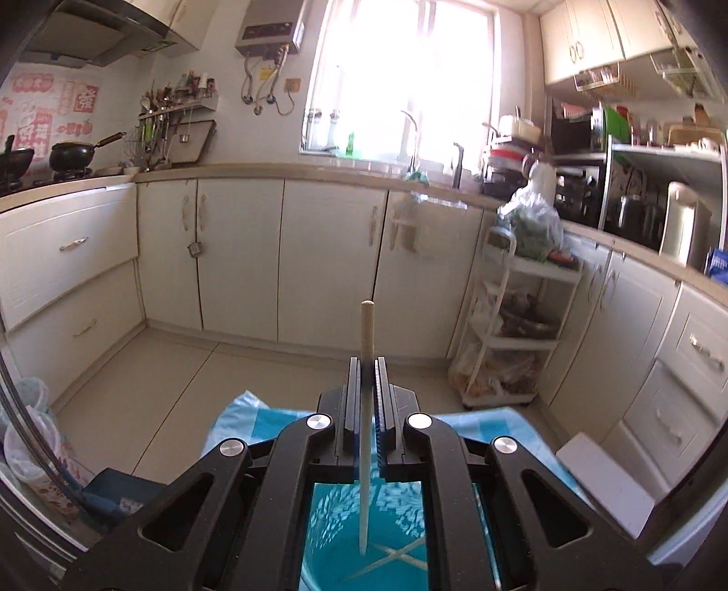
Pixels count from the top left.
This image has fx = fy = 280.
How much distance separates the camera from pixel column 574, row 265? Roughly 78.2 centimetres.
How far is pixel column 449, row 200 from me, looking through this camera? Maybe 92.4 centimetres.
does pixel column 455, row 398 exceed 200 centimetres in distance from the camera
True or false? false
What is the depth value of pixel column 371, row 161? 138.5 centimetres from the camera.
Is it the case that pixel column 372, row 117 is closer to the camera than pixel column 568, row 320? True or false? false
